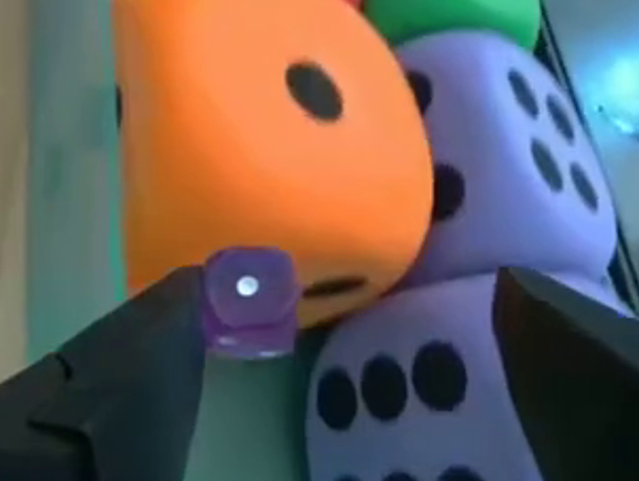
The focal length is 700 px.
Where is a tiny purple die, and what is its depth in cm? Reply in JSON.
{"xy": [246, 304], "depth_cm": 10.3}
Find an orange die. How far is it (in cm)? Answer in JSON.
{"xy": [269, 111], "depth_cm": 15.3}
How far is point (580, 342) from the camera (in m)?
0.081
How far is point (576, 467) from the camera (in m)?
0.083
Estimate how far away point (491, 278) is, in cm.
18.1
